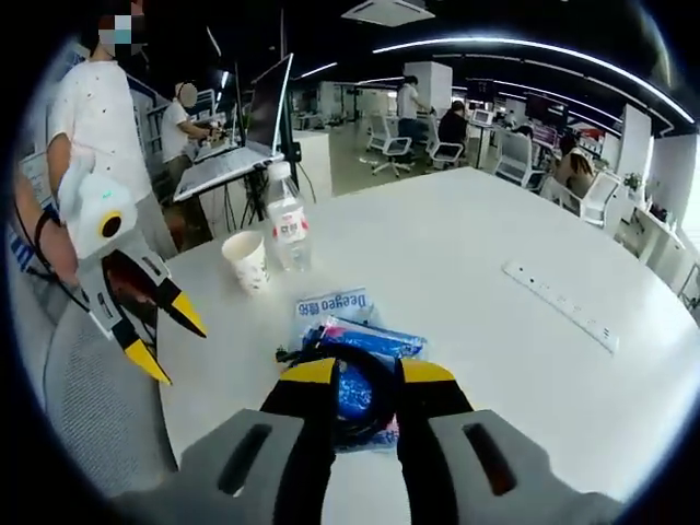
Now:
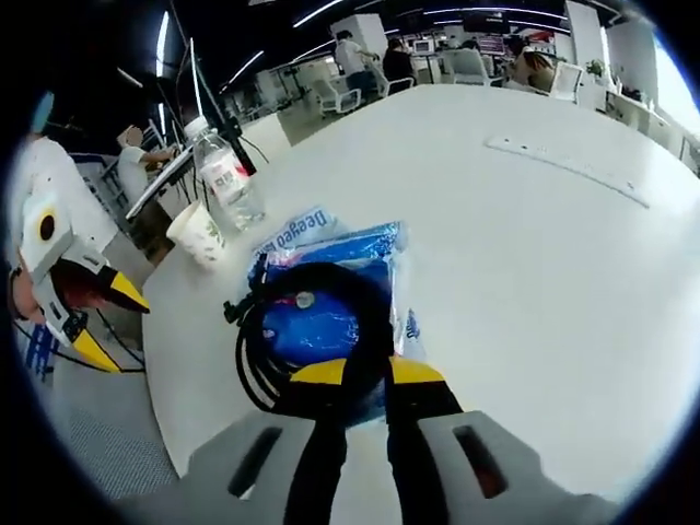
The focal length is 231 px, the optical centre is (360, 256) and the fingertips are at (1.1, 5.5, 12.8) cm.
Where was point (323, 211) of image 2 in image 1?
[365, 296]
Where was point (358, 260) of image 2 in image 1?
[387, 357]
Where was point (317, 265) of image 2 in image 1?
[357, 349]
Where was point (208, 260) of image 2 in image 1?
[251, 287]
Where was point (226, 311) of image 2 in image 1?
[278, 353]
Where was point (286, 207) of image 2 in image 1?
[330, 267]
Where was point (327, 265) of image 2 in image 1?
[364, 352]
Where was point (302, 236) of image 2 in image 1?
[343, 310]
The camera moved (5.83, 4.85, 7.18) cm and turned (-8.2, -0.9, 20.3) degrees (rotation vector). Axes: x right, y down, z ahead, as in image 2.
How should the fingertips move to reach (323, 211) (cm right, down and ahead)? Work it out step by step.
Match in image 1: (365, 296)
Lens distortion: small
With the camera's turn undone = (365, 296) rotated by (8.2, 0.9, -20.3) degrees = (376, 258)
Disparity in x = 376 - 323 = 53 px
Pixels from centre = 376 - 360 = 16 px
Depth = (focal length * move right - pixels from centre * move ahead) / disparity = (231 * 5.83 - 16 * 7.18) / 53 = (1346.73 - 114.88) / 53 = 1231.85 / 53 = 23.2 cm
Right of the camera ≈ -3.9 cm
Down from the camera ≈ -4.6 cm
Offset = (right, down, depth) - fingertips = (-3.9, -4.6, 23.2) - (1.1, 5.5, 12.8) = (-5.0, -10.1, 10.4) cm
Between the fingers? no
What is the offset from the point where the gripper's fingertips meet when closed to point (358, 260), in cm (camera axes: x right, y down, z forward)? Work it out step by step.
Match in image 1: (387, 357)
Lens distortion: too large to triangulate
Estimated depth ≈ 15.6 cm
Right of the camera = (x - centre x) * depth / focal length = (358 - 360) * 15.6 / 231 = -0.1 cm
Down from the camera = (y - centre y) * depth / focal length = (260 - 256) * 15.6 / 231 = 0.3 cm
Offset = (right, down, depth) - fingertips = (-0.1, 0.3, 15.6) - (1.1, 5.5, 12.8) = (-1.2, -5.2, 2.8) cm
Between the fingers? no
